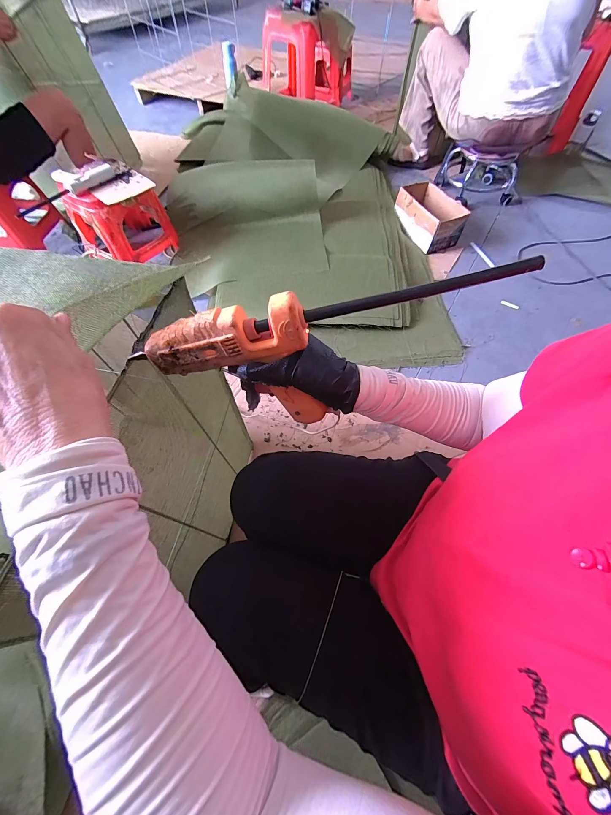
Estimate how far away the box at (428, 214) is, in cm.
129.5
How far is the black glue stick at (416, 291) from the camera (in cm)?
25.9
